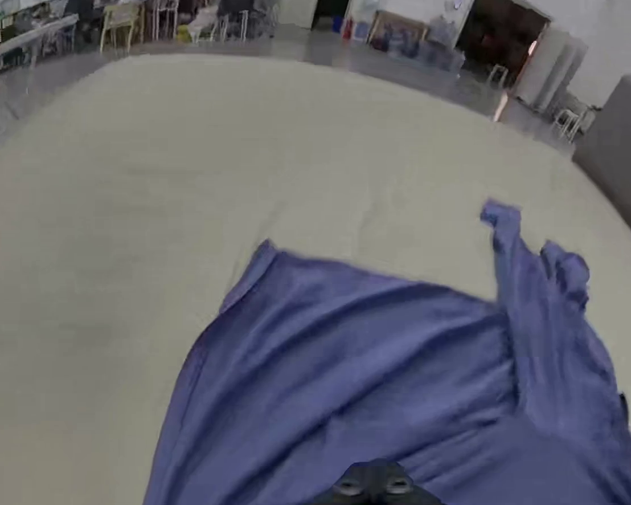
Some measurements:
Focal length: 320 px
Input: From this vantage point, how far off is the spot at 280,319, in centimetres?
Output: 30.4 cm.
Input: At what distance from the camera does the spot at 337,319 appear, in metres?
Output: The camera is 0.313 m from the spot at 337,319.
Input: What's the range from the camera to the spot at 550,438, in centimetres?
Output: Estimated at 23.5 cm.
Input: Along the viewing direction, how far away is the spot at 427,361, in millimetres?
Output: About 293 mm.
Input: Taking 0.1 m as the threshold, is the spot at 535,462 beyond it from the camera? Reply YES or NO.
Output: YES
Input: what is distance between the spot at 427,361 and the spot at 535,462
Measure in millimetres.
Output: About 158 mm.
